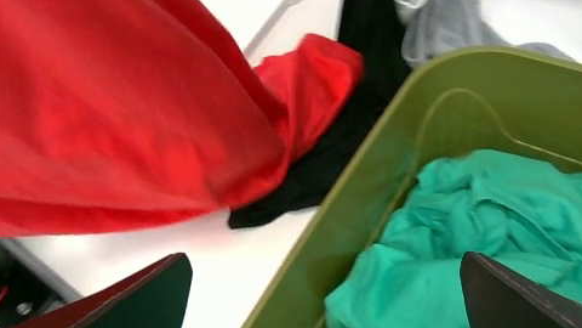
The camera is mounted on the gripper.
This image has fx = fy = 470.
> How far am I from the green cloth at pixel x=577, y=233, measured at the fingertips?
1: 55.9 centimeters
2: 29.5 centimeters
2
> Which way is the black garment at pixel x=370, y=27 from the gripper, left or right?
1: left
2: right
2
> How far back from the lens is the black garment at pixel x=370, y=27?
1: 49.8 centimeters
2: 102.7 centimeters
1
